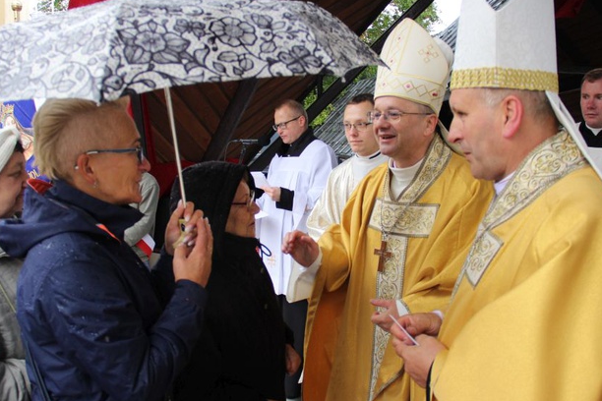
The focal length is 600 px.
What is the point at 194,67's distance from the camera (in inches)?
60.3

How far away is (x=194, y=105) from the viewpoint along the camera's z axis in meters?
6.35

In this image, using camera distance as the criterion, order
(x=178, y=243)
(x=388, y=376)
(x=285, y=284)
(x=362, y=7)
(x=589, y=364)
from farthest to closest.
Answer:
(x=362, y=7) → (x=285, y=284) → (x=388, y=376) → (x=178, y=243) → (x=589, y=364)

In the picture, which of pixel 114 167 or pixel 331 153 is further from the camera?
pixel 331 153

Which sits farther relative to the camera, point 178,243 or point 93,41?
point 178,243

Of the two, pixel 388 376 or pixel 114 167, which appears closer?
pixel 114 167

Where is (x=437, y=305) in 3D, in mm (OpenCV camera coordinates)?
(567, 436, 2494)

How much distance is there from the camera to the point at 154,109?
600 centimetres

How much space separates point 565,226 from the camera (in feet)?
4.89

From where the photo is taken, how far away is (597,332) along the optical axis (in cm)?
135

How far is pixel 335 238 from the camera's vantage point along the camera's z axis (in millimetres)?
3055

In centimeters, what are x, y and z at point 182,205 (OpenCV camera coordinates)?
(-39, 2, 197)

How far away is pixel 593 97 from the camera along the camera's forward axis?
4761mm

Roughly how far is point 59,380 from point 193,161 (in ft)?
19.6

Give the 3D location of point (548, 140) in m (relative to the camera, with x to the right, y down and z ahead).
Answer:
(0.72, -0.18, 1.74)

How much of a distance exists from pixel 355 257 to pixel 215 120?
4195 millimetres

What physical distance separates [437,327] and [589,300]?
775 millimetres

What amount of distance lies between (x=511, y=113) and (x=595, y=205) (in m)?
0.42

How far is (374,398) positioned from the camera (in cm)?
264

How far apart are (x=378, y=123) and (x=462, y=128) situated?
107 cm

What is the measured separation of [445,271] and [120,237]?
1.37 meters

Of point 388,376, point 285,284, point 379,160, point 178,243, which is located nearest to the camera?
point 178,243

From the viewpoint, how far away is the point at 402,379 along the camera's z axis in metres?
2.54
